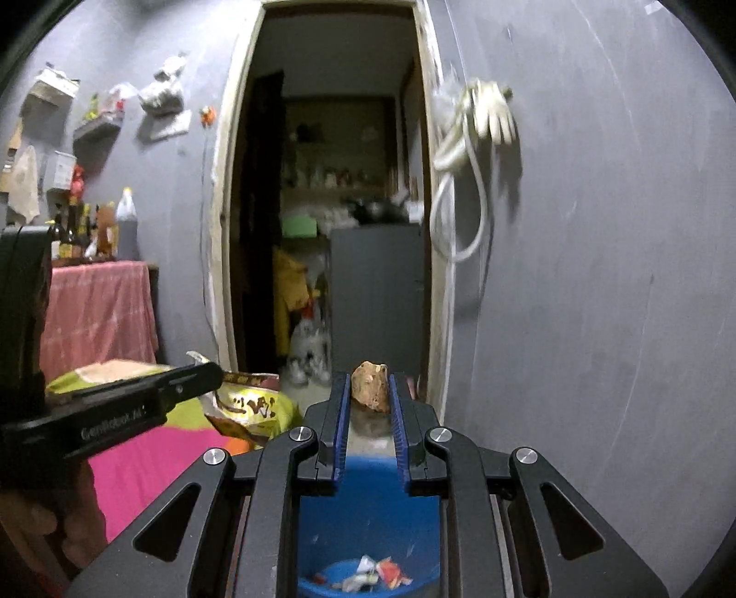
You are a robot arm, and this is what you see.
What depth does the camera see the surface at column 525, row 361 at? 601 millimeters
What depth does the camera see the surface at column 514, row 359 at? 646 millimeters
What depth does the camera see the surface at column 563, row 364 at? 460 millimeters
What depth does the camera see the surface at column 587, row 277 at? 394 millimeters
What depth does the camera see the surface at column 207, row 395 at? 157 millimeters
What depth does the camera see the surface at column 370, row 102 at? 1875 millimeters
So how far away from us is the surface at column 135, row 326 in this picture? 613 millimeters
